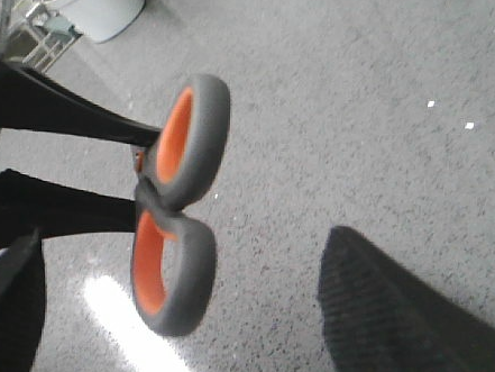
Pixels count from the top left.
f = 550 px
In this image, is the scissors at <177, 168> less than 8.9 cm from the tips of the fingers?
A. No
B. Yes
B
